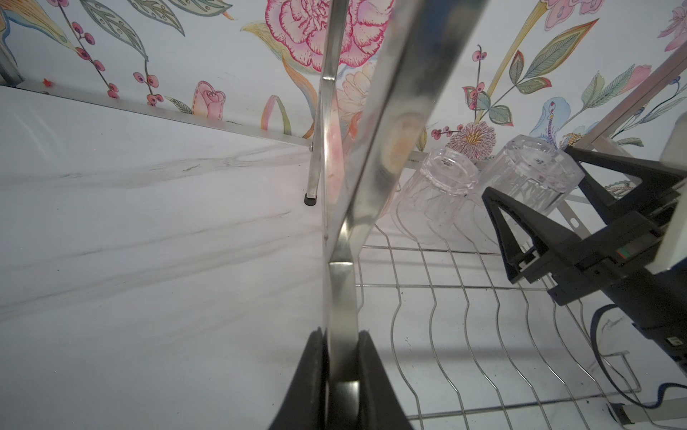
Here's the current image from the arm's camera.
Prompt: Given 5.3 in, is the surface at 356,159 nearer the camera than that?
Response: Yep.

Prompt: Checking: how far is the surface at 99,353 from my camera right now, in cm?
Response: 18.2 cm.

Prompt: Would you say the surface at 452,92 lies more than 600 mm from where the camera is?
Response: Nope.

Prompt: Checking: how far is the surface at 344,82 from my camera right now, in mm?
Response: 365 mm.

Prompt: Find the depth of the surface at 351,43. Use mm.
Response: 330 mm.

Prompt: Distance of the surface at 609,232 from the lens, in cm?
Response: 16.3 cm.

